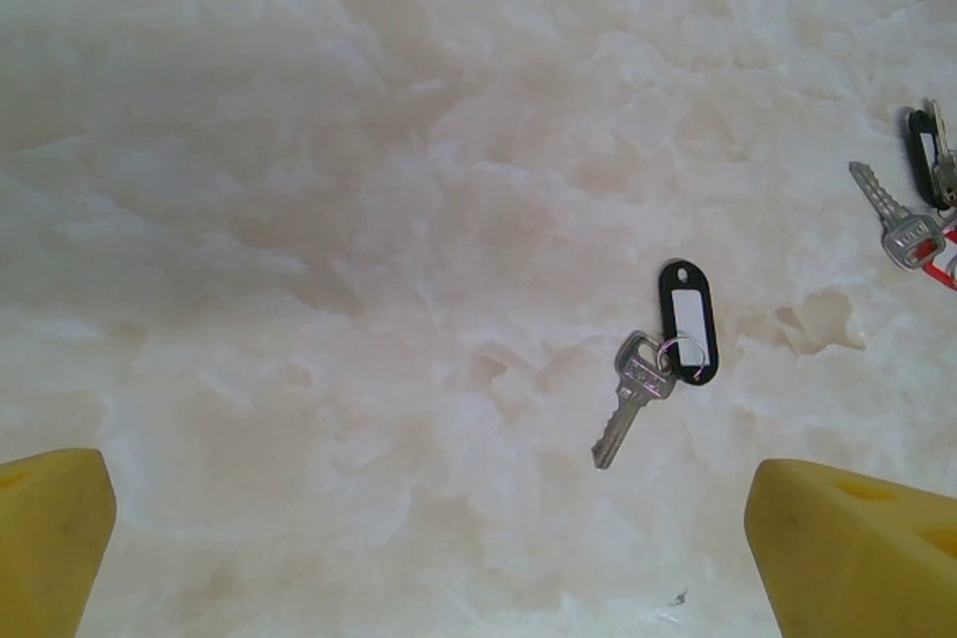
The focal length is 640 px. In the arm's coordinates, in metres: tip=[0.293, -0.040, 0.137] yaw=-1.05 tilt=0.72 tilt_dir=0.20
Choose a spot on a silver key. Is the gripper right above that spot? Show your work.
Silver key: at (900, 218)
Where the gripper would land: (326, 436)
Gap right in the image ~ 0.255 m
Gap up in the image ~ 0.093 m
Image right, in the arm's axes = (cos(yaw), sin(yaw)) = (cos(-1.05), sin(-1.05)) = (0.498, -0.867)
Image up, in the arm's axes = (-sin(yaw), cos(yaw)) = (0.867, 0.498)
Move = gap right * image right + gap up * image up = 0.255 * (0.498, -0.867) + 0.093 * (0.867, 0.498) = (0.208, -0.175) m
Goal = tip + move = (0.293, -0.040) + (0.208, -0.175) = (0.501, -0.215) m
Length of the move = sqrt(0.208**2 + (-0.175)**2) = 0.272 m
Lined up (within 0.02 m)? 0.272 >= 0.02, so no
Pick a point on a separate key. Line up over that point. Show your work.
Separate key: at (632, 402)
Where the gripper would land: (326, 436)
Gap right in the image ~ 0.114 m
Gap up in the image ~ 0.011 m
Image right, in the arm's axes = (cos(yaw), sin(yaw)) = (cos(-1.05), sin(-1.05)) = (0.498, -0.867)
Image up, in the arm's axes = (-sin(yaw), cos(yaw)) = (0.867, 0.498)
Move = gap right * image right + gap up * image up = 0.114 * (0.498, -0.867) + 0.011 * (0.867, 0.498) = (0.066, -0.093) m
Goal = tip + move = (0.293, -0.040) + (0.066, -0.093) = (0.359, -0.133) m
Length of the move = sqrt(0.066**2 + (-0.093)**2) = 0.114 m
Lined up to begin with (within 0.02 m)? 0.114 >= 0.02, so no
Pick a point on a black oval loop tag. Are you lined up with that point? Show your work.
Black oval loop tag: at (689, 324)
Where the gripper would land: (326, 436)
Gap right in the image ~ 0.140 m
Gap up in the image ~ 0.041 m
Image right, in the arm's axes = (cos(yaw), sin(yaw)) = (cos(-1.05), sin(-1.05)) = (0.498, -0.867)
Image up, in the arm's axes = (-sin(yaw), cos(yaw)) = (0.867, 0.498)
Move = gap right * image right + gap up * image up = 0.140 * (0.498, -0.867) + 0.041 * (0.867, 0.498) = (0.105, -0.101) m
Goal = tip + move = (0.293, -0.040) + (0.105, -0.101) = (0.398, -0.141) m
Length of the move = sqrt(0.105**2 + (-0.101)**2) = 0.146 m
Lined up (within 0.02 m)? 0.146 >= 0.02, so no
